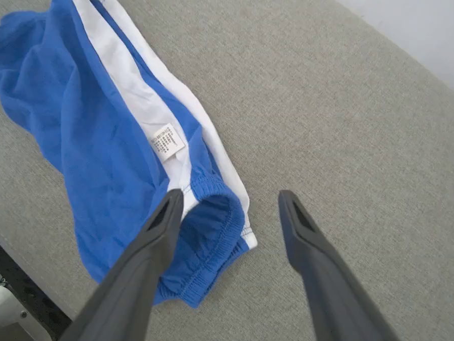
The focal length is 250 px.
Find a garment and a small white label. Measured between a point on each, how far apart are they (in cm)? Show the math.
Garment: at (64, 67), depth ≈ 22.3 cm
Small white label: at (167, 143), depth ≈ 22.3 cm
Difference in the image plane ≈ 11.8 cm
Depth difference = 22.3 − 22.3 = 0.0 cm
Straight-line distance = √(difference in the image plane² + depth difference²) = √(11.8² + 0.0²) = 11.8 cm
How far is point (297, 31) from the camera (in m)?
0.310
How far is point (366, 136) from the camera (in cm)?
27.3
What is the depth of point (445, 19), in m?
0.366
